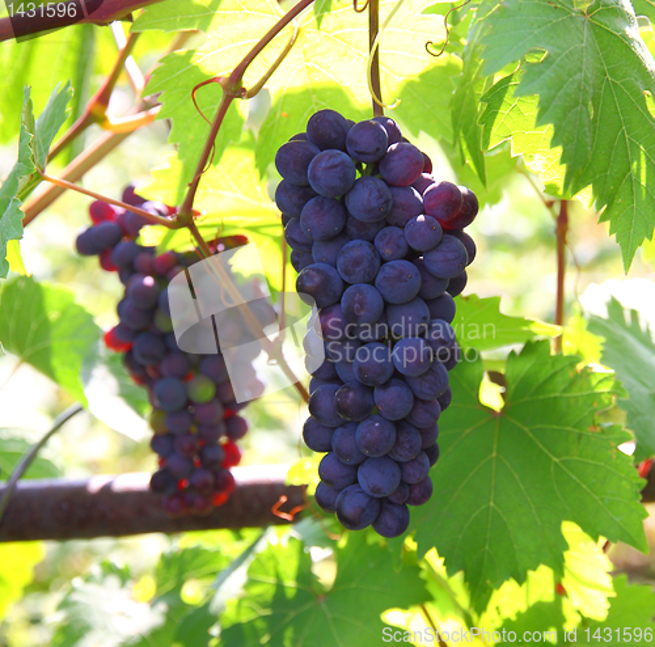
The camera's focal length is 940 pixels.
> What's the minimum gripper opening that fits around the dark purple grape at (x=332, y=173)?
1.6 cm.
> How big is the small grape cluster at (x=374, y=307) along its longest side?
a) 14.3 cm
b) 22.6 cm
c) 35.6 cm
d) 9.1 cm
a
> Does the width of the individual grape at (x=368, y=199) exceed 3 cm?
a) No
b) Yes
a
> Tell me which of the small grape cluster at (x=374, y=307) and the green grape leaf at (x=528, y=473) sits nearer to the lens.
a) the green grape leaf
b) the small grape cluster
b
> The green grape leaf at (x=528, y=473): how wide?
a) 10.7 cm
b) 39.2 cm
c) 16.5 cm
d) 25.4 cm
a
